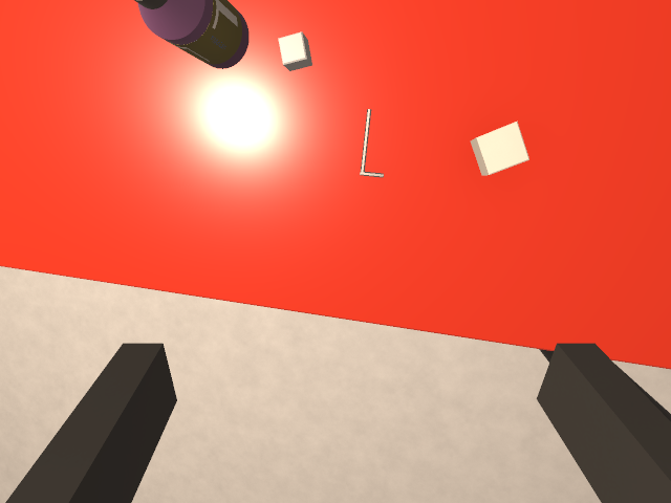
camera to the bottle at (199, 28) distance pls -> 0.275 meters
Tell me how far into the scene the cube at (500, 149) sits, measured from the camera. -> 0.290 meters
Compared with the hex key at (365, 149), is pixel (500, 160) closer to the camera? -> Yes
